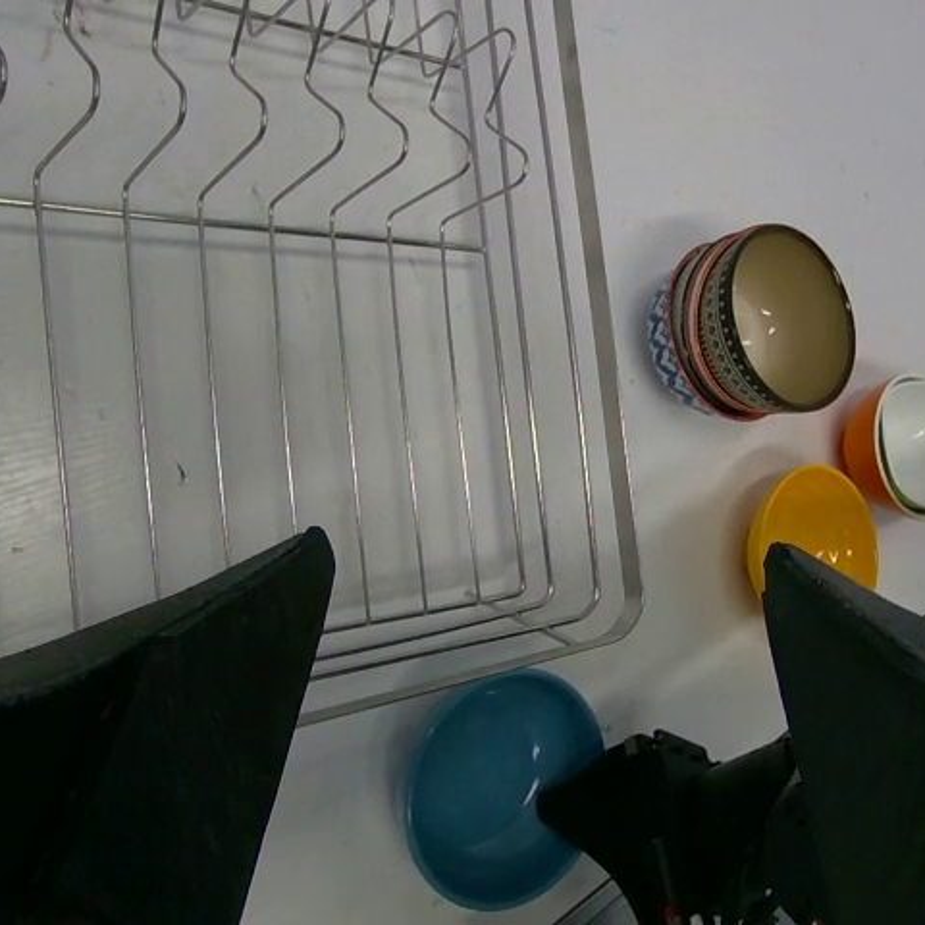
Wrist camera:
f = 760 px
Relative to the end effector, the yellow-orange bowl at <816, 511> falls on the right.
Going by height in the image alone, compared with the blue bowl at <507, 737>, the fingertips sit higher.
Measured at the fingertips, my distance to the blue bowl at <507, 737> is 0.305 meters.
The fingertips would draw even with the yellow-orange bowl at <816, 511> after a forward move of 0.250 meters.
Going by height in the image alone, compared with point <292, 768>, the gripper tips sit higher.
